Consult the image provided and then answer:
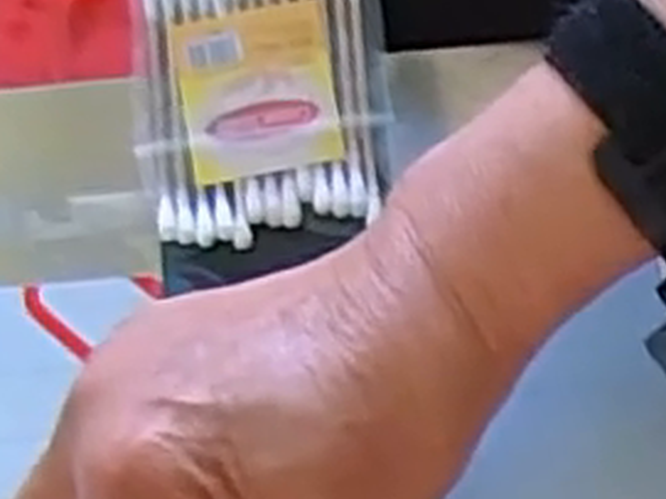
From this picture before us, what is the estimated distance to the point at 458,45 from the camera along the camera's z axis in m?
0.395

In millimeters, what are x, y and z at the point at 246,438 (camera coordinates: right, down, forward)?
(-17, 37, 287)

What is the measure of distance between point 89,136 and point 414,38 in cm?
9.1

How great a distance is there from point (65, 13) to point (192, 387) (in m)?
0.568

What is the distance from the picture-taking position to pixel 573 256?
295 millimetres

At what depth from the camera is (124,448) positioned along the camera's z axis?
0.935 ft

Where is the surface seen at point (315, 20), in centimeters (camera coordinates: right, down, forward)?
(-0.4, -6.0, 38.1)

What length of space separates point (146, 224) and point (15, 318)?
41 mm

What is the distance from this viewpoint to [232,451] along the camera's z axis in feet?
0.941

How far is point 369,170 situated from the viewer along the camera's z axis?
378 millimetres

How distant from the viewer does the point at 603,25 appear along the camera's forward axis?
0.984ft

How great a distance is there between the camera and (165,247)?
378mm

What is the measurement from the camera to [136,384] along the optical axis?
0.297 metres

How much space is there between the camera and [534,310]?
0.974ft

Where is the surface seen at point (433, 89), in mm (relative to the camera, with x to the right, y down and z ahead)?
(27, -43, 393)
